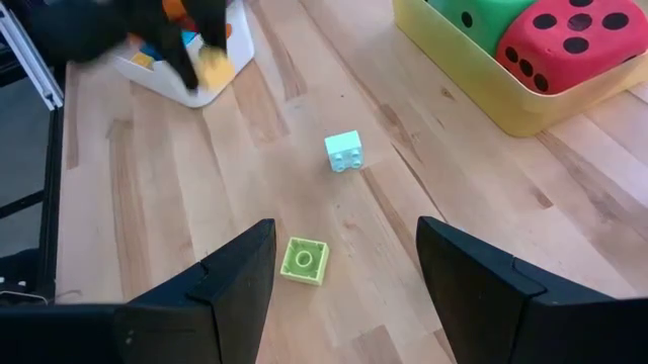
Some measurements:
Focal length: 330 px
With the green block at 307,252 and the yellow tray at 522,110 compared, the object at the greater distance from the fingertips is the yellow tray.
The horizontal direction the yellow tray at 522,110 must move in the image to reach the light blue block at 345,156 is left.
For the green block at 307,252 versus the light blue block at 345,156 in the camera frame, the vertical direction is down.
